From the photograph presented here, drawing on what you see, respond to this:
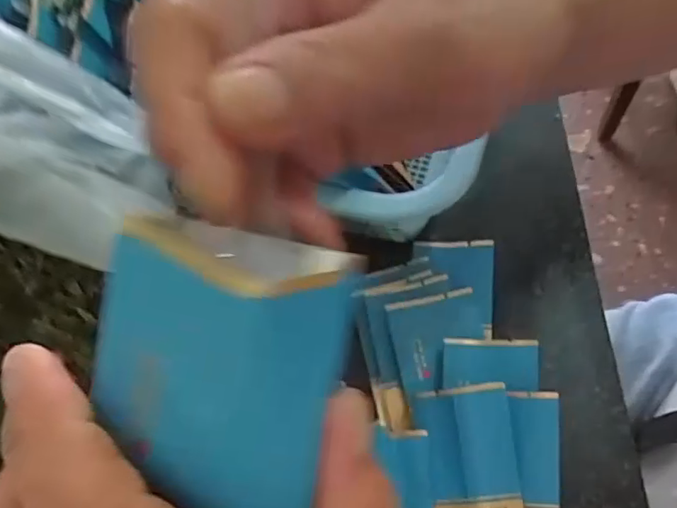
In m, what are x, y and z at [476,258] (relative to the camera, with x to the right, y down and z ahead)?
(0.093, 0.005, 0.356)

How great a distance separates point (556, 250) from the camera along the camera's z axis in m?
0.369

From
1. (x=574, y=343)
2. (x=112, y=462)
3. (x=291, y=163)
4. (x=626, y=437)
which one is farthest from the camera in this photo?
(x=574, y=343)

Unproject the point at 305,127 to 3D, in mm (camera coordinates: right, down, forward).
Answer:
(-6, -28, 132)

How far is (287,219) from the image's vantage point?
14.4cm

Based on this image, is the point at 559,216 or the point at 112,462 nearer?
the point at 112,462

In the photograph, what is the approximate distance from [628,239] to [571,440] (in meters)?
1.029

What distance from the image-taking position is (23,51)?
269 millimetres

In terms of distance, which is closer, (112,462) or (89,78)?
(112,462)

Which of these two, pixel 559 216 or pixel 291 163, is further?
pixel 559 216

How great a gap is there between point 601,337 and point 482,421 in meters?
0.108

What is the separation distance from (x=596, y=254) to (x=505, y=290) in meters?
0.928

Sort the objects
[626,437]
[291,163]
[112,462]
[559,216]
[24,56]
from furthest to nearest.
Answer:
[559,216] → [626,437] → [24,56] → [291,163] → [112,462]

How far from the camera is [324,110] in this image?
131 millimetres

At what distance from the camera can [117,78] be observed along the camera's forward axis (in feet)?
1.128

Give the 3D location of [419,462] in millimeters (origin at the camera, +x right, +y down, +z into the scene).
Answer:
(45, 115, 286)

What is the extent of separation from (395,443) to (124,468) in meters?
0.206

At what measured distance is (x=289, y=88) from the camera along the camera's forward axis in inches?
5.06

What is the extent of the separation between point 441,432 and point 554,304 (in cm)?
12.4

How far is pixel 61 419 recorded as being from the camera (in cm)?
11.2

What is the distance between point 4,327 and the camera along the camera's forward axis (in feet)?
0.936

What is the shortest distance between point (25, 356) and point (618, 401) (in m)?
0.307

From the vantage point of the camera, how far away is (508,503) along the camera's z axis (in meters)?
0.264
